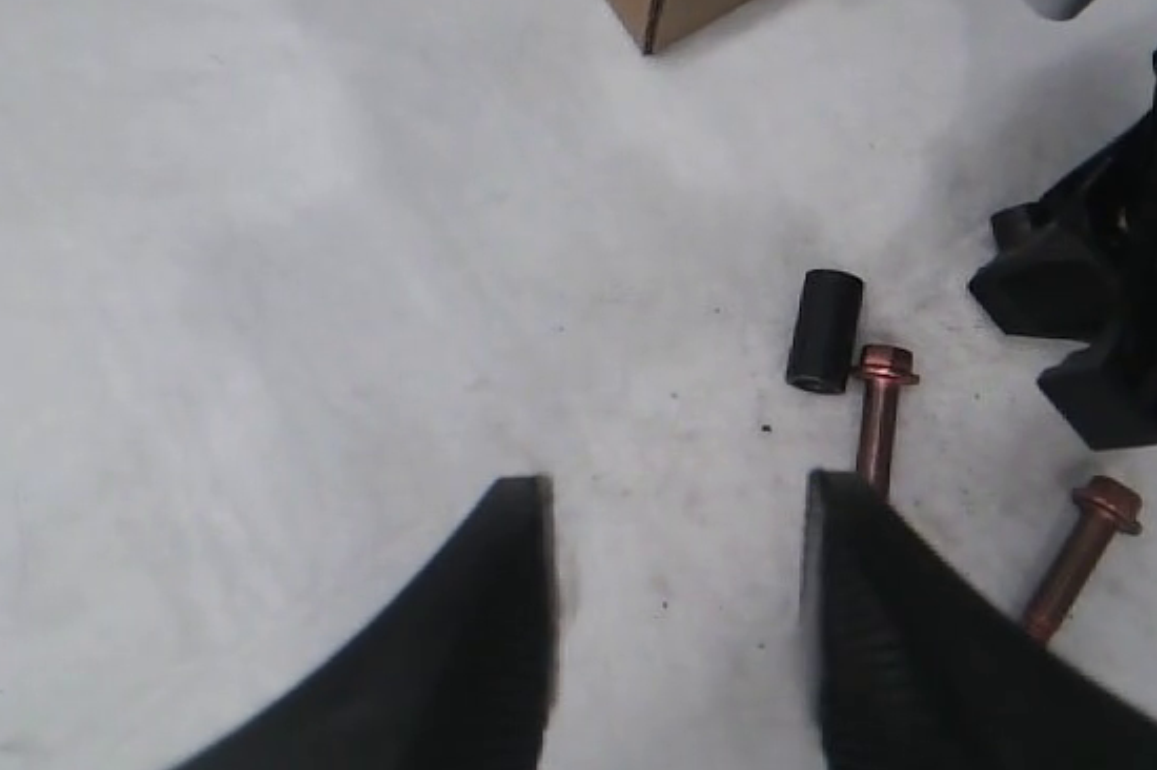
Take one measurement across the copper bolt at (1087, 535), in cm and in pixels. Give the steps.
Actual size ≈ 4.4 cm
Edge pixels: (1027, 608), (1126, 488)
Apparent size = √((1126 - 1027)² + (608 - 488)²) = 156 px
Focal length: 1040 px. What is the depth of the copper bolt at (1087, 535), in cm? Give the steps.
Distance from the camera = focal length × actual size / apparent size = 1040 × 4.4 / 156 = 29.3 cm
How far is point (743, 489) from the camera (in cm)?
29.4
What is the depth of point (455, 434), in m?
0.288
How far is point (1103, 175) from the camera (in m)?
0.266
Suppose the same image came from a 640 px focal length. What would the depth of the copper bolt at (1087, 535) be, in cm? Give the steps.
Distance from the camera = focal length × actual size / apparent size = 640 × 4.4 / 156 = 18.1 cm
